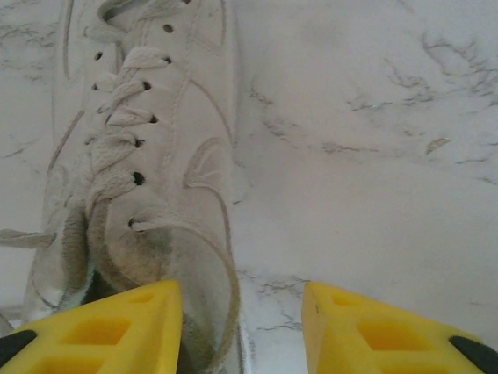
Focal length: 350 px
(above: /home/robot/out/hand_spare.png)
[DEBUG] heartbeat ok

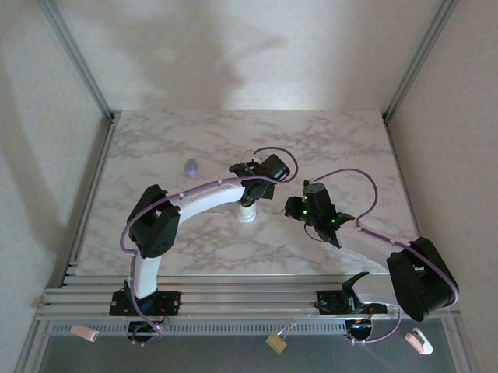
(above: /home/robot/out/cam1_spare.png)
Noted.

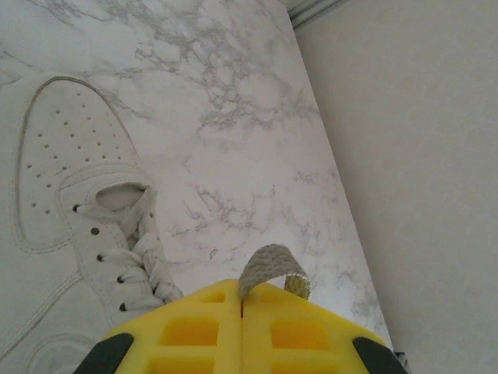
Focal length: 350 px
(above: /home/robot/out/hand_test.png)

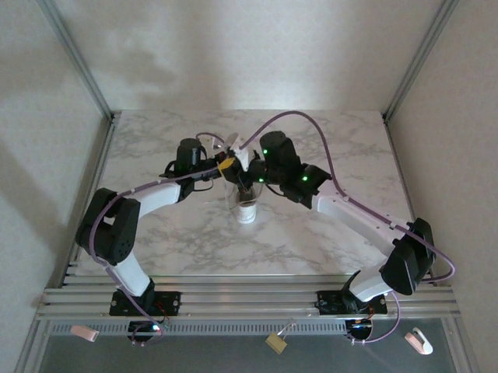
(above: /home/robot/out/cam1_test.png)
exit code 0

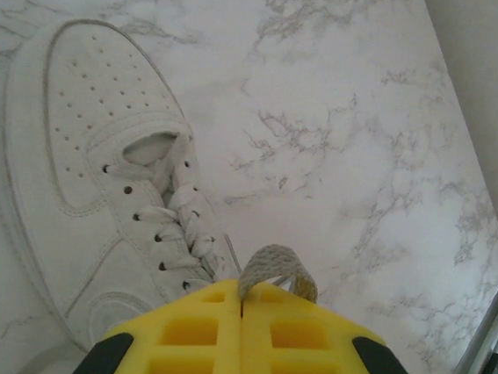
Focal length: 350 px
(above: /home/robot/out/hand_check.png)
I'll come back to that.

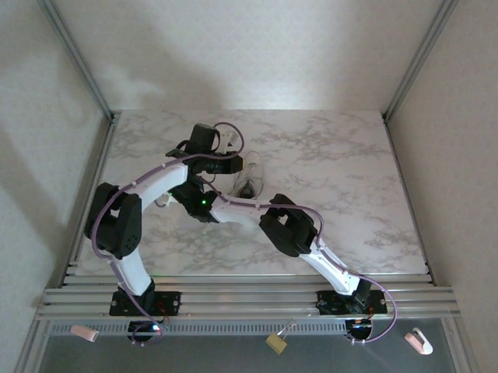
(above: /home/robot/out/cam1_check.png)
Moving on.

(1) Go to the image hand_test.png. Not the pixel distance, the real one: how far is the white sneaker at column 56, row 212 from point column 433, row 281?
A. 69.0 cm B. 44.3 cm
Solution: A
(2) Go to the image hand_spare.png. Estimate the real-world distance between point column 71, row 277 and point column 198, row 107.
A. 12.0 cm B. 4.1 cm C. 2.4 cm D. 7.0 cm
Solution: D
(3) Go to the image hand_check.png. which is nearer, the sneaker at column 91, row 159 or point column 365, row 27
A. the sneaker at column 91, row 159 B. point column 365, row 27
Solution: A
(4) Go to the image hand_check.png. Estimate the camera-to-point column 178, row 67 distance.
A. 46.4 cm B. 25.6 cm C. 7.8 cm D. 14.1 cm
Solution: B
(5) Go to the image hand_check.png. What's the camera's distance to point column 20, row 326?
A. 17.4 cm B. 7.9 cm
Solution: A
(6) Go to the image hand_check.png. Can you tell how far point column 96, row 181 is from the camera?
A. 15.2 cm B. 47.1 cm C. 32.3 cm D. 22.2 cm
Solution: A
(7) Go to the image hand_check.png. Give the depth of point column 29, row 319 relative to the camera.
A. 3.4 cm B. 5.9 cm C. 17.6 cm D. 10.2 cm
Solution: C
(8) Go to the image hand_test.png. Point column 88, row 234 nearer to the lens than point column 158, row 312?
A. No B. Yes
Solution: A
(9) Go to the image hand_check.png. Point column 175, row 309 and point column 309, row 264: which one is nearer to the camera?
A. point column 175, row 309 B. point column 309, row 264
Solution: A
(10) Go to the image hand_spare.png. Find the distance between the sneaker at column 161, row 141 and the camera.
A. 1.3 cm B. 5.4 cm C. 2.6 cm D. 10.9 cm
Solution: D
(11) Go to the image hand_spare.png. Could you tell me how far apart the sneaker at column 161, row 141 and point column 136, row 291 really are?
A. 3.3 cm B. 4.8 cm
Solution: B
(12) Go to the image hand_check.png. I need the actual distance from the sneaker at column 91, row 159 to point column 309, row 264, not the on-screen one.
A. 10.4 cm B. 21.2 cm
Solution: B
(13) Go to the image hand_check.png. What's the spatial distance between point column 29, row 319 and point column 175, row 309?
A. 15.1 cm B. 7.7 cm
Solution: A
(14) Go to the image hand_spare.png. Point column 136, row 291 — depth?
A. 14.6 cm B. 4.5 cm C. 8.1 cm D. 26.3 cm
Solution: C
